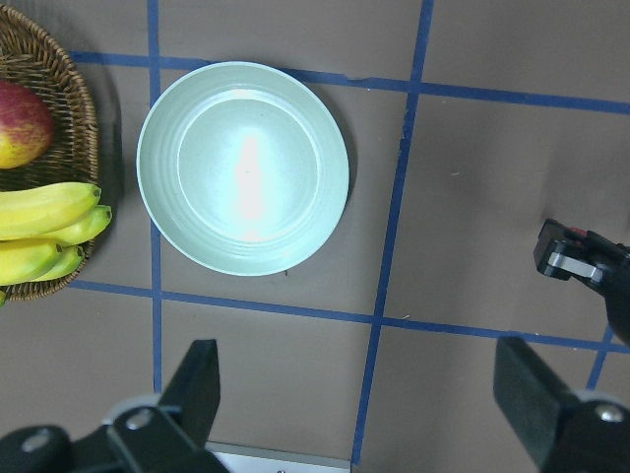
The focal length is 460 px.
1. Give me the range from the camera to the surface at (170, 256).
481 mm.
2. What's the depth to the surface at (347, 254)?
467 mm.
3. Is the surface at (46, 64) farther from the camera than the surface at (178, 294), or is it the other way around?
The surface at (178, 294).
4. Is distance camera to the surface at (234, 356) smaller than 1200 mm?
Yes.
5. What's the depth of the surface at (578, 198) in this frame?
434 mm.
